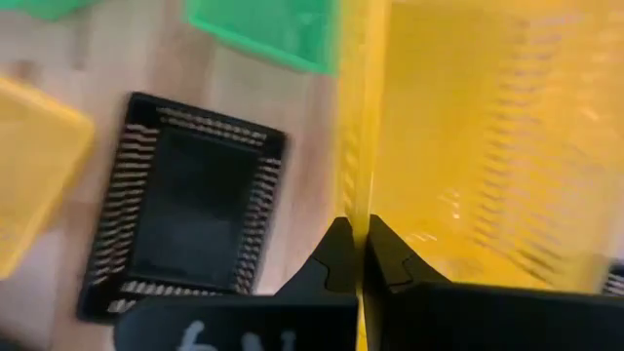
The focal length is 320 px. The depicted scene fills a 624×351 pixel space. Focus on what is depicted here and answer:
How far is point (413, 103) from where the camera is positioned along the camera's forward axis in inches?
6.63

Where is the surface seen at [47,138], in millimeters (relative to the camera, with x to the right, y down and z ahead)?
(-206, -28, 237)

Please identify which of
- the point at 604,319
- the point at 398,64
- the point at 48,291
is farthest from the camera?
the point at 48,291

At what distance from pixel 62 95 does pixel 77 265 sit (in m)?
0.135

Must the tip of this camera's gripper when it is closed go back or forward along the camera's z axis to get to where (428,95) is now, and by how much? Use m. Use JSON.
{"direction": "forward", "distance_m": 0.060}

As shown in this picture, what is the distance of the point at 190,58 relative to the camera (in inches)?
10.32

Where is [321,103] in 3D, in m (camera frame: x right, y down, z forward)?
(0.004, -0.067, 0.295)

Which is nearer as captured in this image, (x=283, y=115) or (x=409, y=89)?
(x=409, y=89)

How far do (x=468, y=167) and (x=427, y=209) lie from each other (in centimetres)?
3.3

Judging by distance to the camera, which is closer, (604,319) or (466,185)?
(604,319)

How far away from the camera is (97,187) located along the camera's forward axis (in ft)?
0.820

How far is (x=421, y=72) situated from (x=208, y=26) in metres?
0.145

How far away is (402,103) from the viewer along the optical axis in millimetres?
167

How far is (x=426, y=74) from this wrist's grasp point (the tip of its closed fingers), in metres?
0.104

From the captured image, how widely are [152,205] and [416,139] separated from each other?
0.214 metres

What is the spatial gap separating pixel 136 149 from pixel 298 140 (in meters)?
0.132

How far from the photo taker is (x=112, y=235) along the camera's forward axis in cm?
22.5

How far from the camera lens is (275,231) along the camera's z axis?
29.0 centimetres

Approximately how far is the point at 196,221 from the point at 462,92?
22.4cm

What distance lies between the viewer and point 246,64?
0.900 ft

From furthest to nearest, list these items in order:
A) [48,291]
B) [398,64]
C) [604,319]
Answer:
[48,291], [398,64], [604,319]

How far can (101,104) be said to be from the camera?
0.811 ft

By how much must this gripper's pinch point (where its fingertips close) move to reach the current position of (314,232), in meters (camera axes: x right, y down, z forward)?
(-0.013, 0.035, 0.191)

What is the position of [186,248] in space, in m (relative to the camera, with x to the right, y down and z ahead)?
(-0.111, 0.062, 0.269)

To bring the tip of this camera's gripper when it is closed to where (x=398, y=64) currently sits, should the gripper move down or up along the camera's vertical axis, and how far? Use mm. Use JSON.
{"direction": "up", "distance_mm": 76}

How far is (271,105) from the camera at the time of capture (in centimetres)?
28.2

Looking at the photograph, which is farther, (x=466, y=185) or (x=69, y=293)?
(x=69, y=293)
